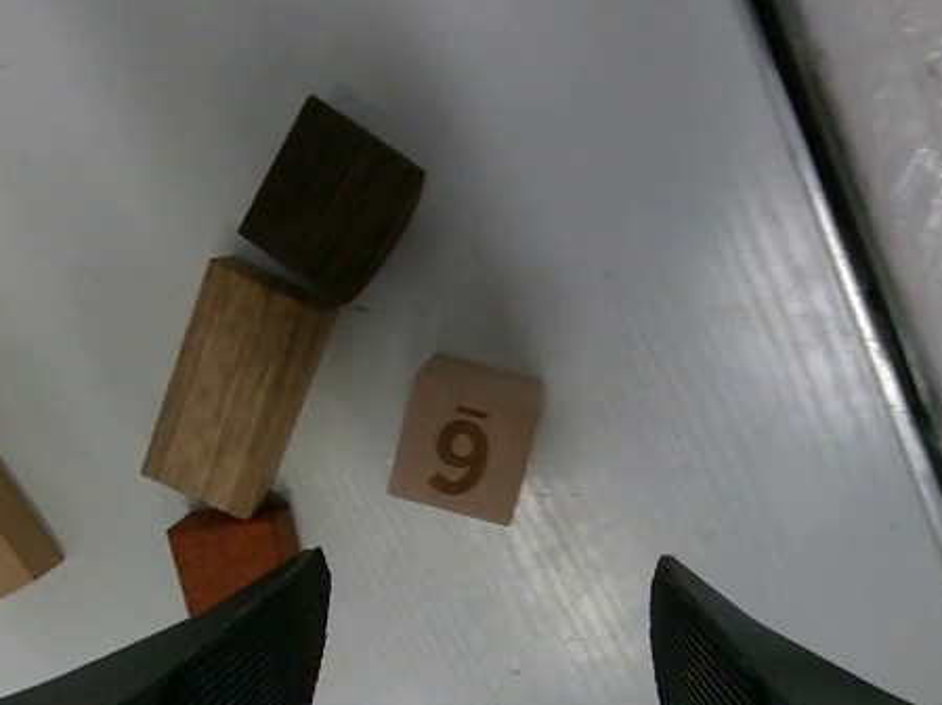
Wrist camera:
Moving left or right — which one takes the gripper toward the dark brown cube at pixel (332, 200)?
left
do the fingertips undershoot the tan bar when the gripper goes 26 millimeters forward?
Yes.
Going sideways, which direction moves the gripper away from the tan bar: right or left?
right
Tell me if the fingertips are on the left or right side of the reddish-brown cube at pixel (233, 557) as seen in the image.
right
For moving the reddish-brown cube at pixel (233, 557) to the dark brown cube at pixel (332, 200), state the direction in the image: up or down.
up
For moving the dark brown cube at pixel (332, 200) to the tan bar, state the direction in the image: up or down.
down
